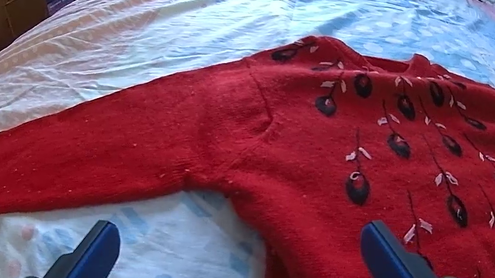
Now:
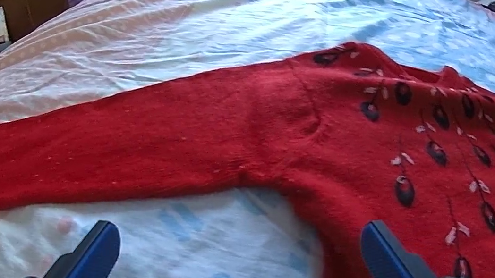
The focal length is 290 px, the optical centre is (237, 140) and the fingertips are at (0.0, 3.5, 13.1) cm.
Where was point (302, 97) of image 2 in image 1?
[254, 96]
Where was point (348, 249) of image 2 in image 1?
[283, 251]
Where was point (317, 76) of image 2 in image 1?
[272, 73]
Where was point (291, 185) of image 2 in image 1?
[231, 187]
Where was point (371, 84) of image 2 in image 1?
[329, 78]
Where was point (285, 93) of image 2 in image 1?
[237, 93]
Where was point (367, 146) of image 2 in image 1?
[319, 142]
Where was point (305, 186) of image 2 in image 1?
[243, 188]
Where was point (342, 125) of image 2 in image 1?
[293, 122]
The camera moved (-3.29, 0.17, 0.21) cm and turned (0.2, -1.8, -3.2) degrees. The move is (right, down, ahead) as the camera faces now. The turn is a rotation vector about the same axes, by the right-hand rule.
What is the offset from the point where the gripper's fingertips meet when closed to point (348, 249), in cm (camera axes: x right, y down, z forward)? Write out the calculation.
In image 1: (283, 251)
Lens distortion: too large to triangulate
Depth ~ 13.9 cm
Right of the camera ~ 6.0 cm
Down from the camera ~ 5.9 cm
Offset = (right, down, depth) - fingertips = (6.0, 5.9, 13.9) - (0.0, 3.5, 13.1) = (6.0, 2.4, 0.8) cm
Between the fingers? no
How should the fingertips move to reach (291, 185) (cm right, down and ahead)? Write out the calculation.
In image 1: (231, 187)
Lens distortion: small
Without the rotation = (231, 187) rotated by (-0.2, 1.8, 3.2) degrees = (237, 188)
Parallax in x = 237 - 291 = -54 px
Pixels from centre = 237 - 237 = 0 px
Depth = (focal length * move right - pixels from centre * move ahead) / parallax = (290 * (-3.29) - 0 * 0.21) / (-54) = (-954.1 - 0) / (-54) = -954.1 / (-54) = 17.7 cm
Right of the camera = (x - centre x) * depth / focal length = (291 - 237) * 17.7 / 290 = 3.3 cm
Down from the camera = (y - centre y) * depth / focal length = (185 - 140) * 17.7 / 290 = 2.7 cm
Offset = (right, down, depth) - fingertips = (3.3, 2.7, 17.7) - (0.0, 3.5, 13.1) = (3.3, -0.8, 4.6) cm
Between the fingers? no
